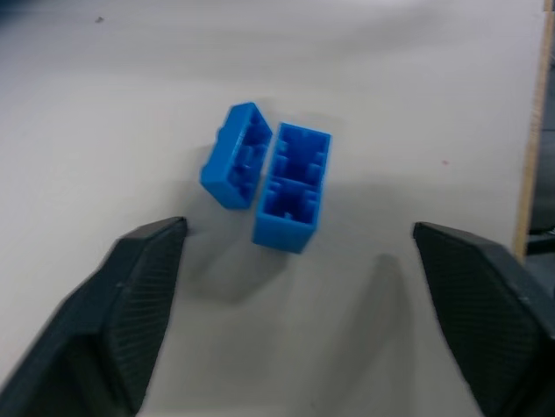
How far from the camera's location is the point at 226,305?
9.9cm

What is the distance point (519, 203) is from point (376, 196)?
0.167 ft

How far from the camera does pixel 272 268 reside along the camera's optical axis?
0.343 feet

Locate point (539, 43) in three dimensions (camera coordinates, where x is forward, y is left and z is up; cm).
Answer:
(15.4, -11.8, 7.4)

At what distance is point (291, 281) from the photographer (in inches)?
4.05

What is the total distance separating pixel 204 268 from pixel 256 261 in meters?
0.02

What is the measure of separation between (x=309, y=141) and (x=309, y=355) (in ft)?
0.20

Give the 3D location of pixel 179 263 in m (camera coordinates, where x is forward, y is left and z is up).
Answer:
(0.099, 0.028, -0.016)

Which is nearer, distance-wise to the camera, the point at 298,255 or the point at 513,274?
the point at 513,274

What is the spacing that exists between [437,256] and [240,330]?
5.6 cm

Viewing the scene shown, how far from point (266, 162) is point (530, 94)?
0.11 m

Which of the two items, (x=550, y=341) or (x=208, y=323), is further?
(x=208, y=323)

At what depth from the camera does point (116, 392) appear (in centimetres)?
6.2

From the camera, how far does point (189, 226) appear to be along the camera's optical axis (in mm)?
108

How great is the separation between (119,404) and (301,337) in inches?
1.93

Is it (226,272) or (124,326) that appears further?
(226,272)

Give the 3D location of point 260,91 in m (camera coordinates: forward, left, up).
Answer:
(0.129, 0.006, 0.044)

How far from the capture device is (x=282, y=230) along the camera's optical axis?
9.3cm

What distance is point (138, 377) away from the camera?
6.6cm

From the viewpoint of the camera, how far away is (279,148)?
100 millimetres

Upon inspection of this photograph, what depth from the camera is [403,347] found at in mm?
96
